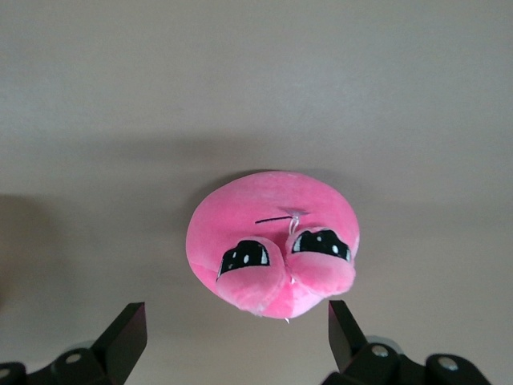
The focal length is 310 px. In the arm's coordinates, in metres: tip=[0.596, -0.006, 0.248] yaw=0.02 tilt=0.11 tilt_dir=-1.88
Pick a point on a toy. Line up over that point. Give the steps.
Toy: at (273, 238)
Where the gripper would land: (248, 240)
Offset right in the image ≈ 0.021 m
Offset up in the image ≈ -0.004 m
Image right, in the arm's axes = (cos(yaw), sin(yaw)) = (cos(0.02), sin(0.02)) = (1.000, 0.020)
Image up, in the arm's axes = (-sin(yaw), cos(yaw)) = (-0.020, 1.000)
Move = offset right * image right + offset up * image up = 0.021 * (1.000, 0.020) + (-0.004) * (-0.020, 1.000) = (0.021, -0.004) m
Target = tip + move = (0.596, -0.006) + (0.021, -0.004) = (0.617, -0.010) m
Distance to move = sqrt(0.021^2 + (-0.004)^2) = 0.021 m
Lined up before the move (within 0.02 m)? 0.021 >= 0.02, so no
